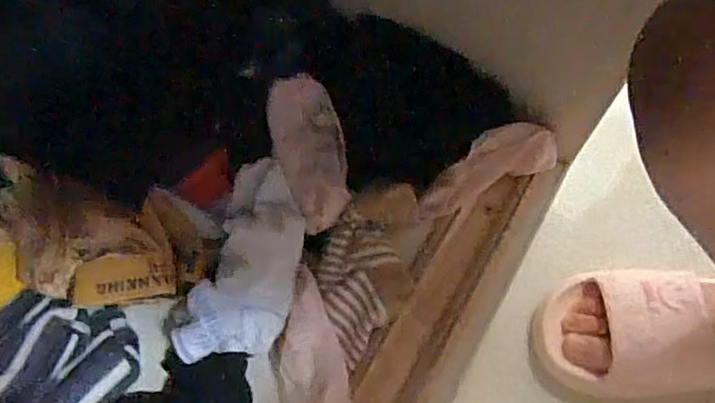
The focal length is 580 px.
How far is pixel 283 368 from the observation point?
419mm

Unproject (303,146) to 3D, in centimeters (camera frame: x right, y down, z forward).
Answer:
(-4.5, -4.6, 46.9)

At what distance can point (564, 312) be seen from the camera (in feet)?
1.827

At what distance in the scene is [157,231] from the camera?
423 millimetres

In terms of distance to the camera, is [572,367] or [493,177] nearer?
[493,177]

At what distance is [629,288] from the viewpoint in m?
0.542

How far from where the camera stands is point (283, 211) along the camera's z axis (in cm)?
44.9

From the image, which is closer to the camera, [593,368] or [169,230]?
[169,230]

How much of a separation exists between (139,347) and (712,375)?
1.518ft

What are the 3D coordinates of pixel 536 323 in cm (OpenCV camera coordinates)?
(16.5, 11.1, 56.7)

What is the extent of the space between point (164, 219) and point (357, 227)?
0.150 meters

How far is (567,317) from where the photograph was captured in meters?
0.552

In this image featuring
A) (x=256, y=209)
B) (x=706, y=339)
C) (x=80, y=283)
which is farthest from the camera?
(x=706, y=339)

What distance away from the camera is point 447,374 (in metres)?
0.444

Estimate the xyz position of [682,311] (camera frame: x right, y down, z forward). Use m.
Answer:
(0.269, 0.089, 0.515)

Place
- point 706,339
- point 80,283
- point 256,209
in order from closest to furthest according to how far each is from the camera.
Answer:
point 80,283
point 256,209
point 706,339

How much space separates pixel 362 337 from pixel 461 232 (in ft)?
0.404

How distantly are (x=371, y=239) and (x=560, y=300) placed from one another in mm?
213

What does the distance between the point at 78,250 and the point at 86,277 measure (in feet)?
0.078

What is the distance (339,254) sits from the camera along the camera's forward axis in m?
0.452

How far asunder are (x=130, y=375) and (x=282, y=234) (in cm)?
15.6

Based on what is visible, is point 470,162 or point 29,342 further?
point 470,162

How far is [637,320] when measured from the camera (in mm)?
523
